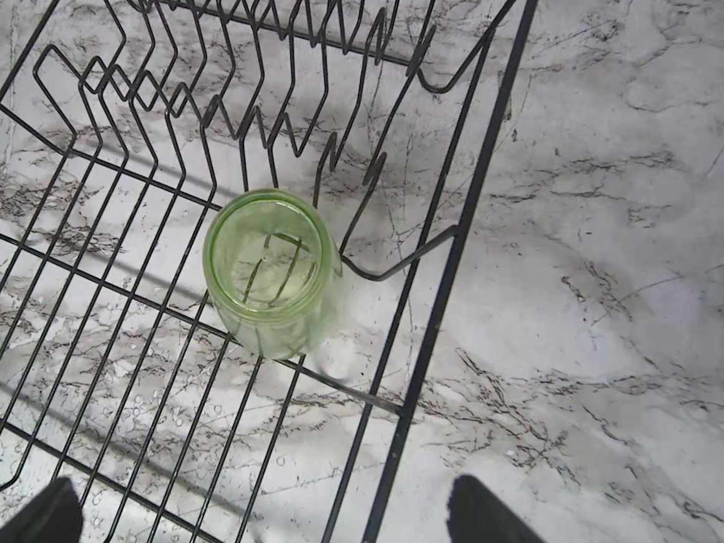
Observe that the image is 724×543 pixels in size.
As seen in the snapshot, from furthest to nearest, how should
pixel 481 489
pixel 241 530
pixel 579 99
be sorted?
pixel 579 99, pixel 241 530, pixel 481 489

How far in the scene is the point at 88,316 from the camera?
11.08 inches

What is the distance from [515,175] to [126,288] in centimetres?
30.1

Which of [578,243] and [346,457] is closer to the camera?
[346,457]

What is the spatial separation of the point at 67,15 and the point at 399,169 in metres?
0.34

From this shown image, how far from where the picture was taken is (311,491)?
0.28 m

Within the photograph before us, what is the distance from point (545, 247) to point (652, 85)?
14.4 cm

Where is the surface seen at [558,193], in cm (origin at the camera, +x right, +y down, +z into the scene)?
(13.3, -5.3, 33.9)

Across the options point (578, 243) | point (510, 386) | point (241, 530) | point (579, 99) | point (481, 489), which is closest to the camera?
point (481, 489)

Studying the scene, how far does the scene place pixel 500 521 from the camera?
0.09 metres

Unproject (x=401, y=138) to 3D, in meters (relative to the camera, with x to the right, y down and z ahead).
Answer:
(0.027, -0.096, 0.339)

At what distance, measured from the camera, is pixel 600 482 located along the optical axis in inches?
11.71

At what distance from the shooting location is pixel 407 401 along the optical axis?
0.18m

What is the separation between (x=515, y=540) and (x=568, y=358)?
253 millimetres

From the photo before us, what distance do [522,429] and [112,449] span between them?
0.28 m

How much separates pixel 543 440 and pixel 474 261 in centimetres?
11.4

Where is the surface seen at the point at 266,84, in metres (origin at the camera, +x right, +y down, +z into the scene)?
(-0.080, -0.146, 0.337)

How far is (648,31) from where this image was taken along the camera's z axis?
37.5cm

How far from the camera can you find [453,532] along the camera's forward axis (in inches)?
4.08

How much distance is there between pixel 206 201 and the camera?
0.30 metres

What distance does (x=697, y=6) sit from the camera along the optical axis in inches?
15.08

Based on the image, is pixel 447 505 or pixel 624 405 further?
pixel 624 405
